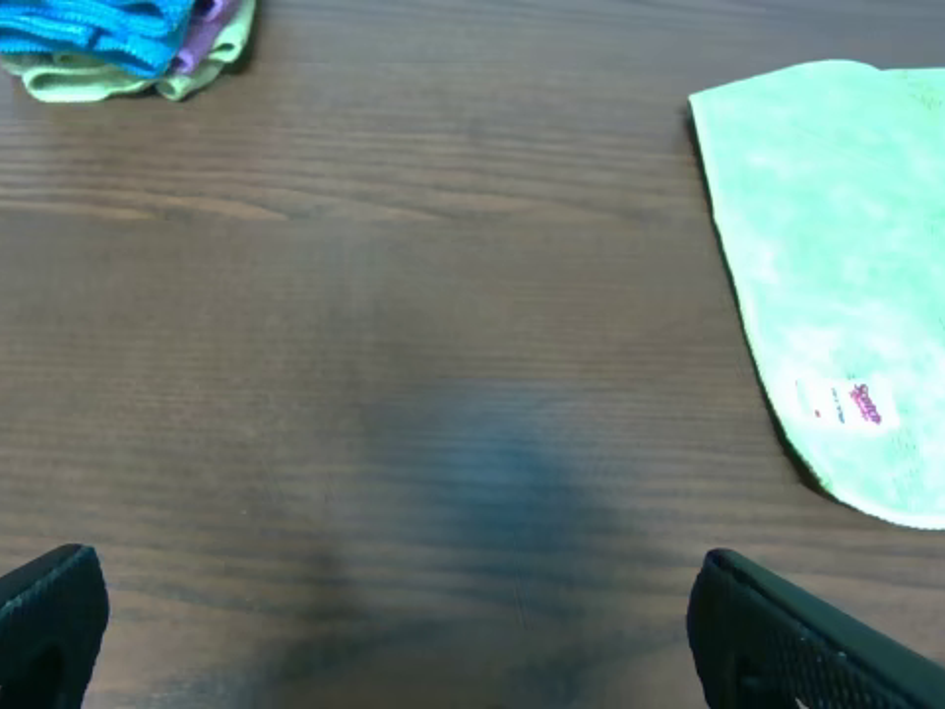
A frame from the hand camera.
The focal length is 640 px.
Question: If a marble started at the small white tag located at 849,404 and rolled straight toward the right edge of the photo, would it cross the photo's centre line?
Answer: no

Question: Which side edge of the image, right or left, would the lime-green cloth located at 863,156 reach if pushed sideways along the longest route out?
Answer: left

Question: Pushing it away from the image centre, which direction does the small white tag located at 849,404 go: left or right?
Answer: right

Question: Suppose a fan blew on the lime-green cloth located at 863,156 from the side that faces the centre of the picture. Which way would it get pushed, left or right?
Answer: right

